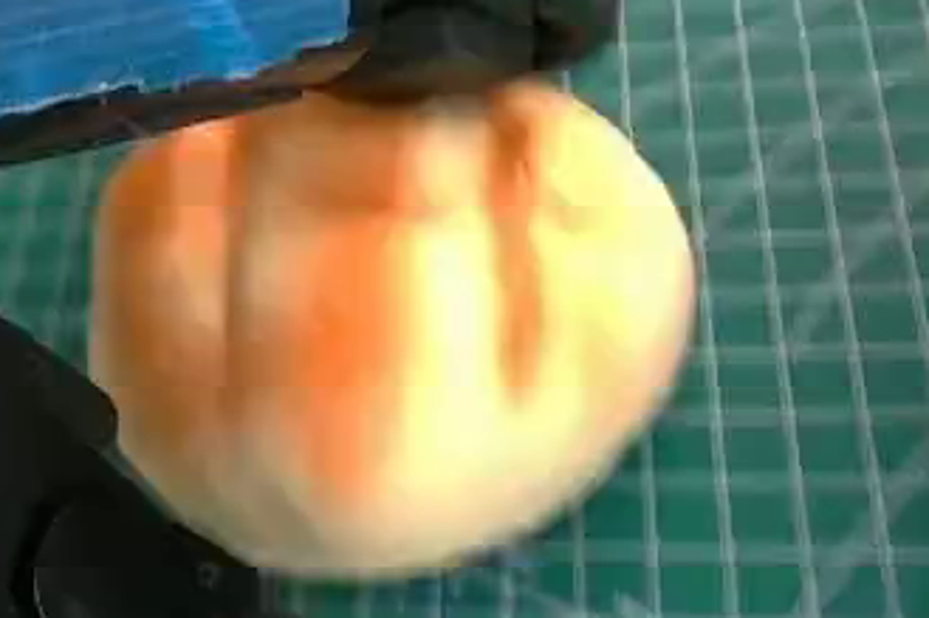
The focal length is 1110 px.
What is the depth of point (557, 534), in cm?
15.2
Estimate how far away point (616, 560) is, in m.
0.149
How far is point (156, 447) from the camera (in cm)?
13.8
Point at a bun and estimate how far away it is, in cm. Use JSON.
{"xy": [388, 328], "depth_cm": 12.4}
